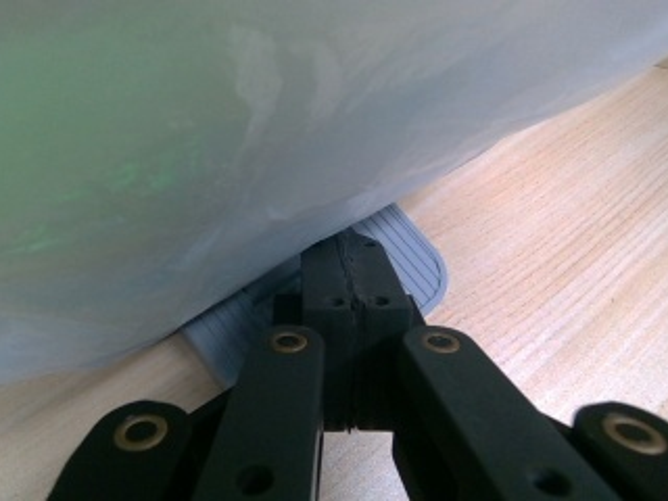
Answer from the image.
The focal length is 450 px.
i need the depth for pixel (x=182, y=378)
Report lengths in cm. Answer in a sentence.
In this image, the depth of pixel (x=182, y=378) is roughly 9.2 cm.
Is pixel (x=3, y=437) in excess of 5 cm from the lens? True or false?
true
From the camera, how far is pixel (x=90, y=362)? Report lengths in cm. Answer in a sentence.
The estimated depth of pixel (x=90, y=362) from the camera is 8.8 cm.
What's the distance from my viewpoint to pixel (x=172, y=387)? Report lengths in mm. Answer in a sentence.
Looking through the camera, pixel (x=172, y=387) is about 92 mm away.
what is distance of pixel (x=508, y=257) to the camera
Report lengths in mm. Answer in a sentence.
Along the camera's viewing axis, pixel (x=508, y=257) is 153 mm out.
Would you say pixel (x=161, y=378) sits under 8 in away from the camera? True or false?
true
